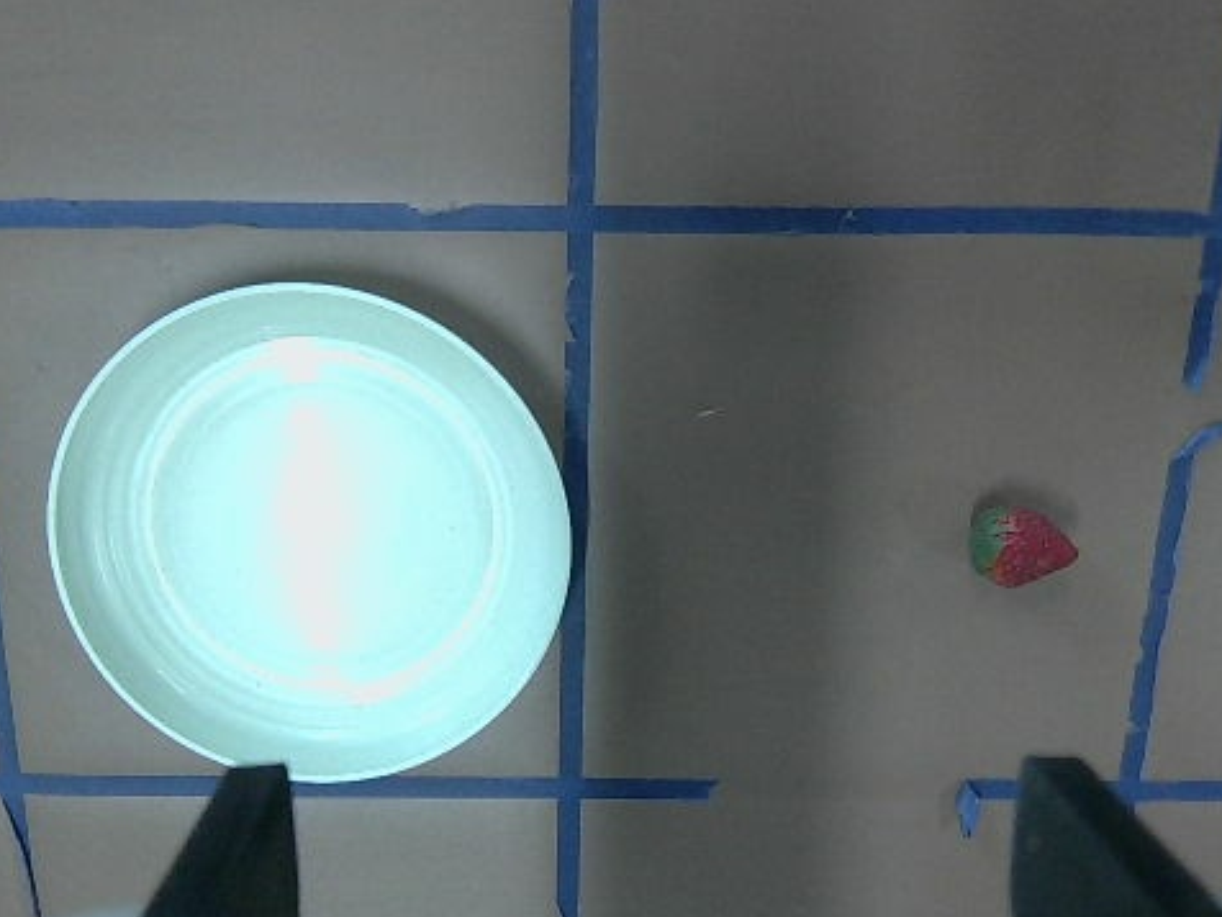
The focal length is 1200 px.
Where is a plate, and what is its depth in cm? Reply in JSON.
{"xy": [314, 543], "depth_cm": 47.2}
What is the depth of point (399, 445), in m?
0.46
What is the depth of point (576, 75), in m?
0.43
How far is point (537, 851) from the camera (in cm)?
51.9
